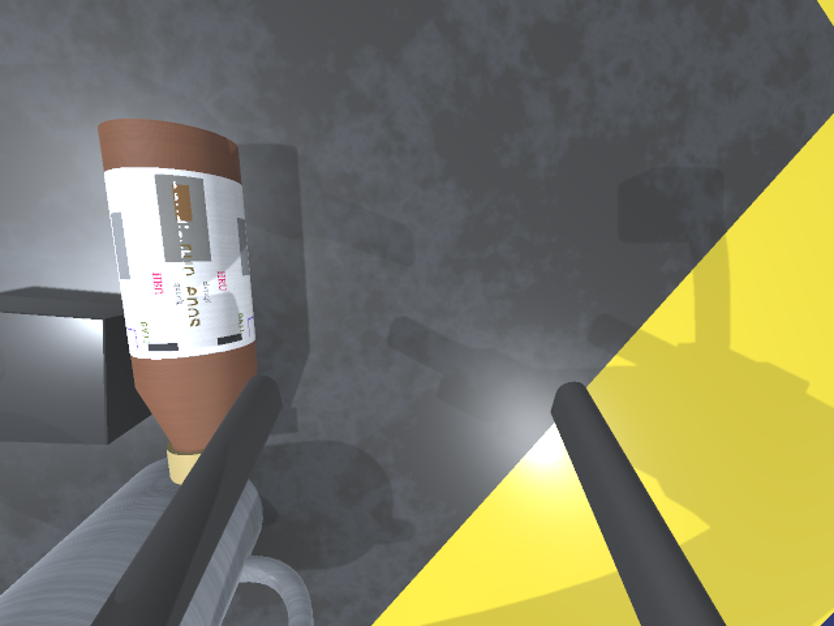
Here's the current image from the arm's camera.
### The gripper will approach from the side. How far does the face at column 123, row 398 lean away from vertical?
0 degrees

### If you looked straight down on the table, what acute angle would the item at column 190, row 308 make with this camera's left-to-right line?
89 degrees

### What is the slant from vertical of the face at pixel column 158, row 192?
80 degrees

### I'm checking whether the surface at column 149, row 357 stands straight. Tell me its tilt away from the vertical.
72 degrees

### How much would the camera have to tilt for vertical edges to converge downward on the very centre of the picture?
11 degrees

